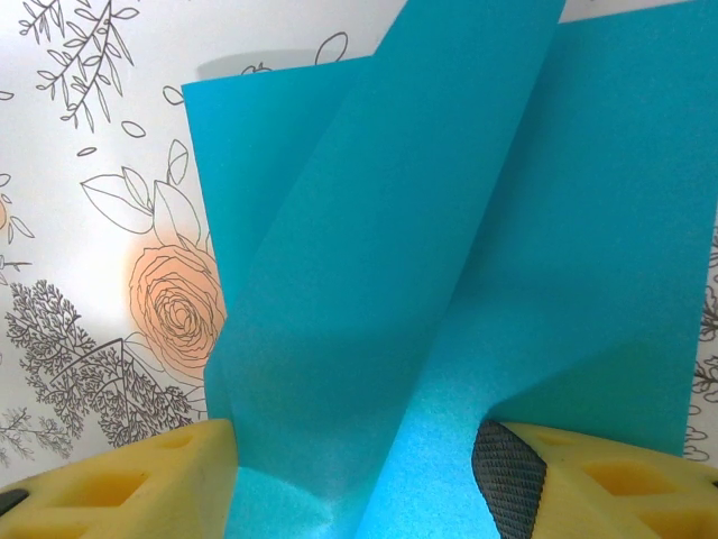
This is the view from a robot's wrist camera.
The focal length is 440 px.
Prompt: Tell me how far into the scene pixel 127,387 sits, measured from the camera. Give it in centimeters. A rough figure will do. Return JSON.
Response: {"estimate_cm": 14}

Prompt: which one closer to camera, pixel 662,489 or pixel 438,478? Return JSON.
Response: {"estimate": "pixel 662,489"}

Prompt: Where along the depth axis is pixel 640,116, counting from the camera in centimeters? A rough figure will do. Return JSON.
Response: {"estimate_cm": 7}

Prompt: Find which of pixel 451,472 and pixel 657,426 lies farther from the camera. Return JSON.
Response: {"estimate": "pixel 451,472"}

Prompt: Guess how far pixel 214,289 is from the lens. Give it in centimeters. A rough figure will do. Return JSON.
Response: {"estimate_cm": 11}

Prompt: How far is pixel 662,489 to pixel 438,478 in centimeters? A rough figure will do. Return JSON.
Response: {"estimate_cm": 5}

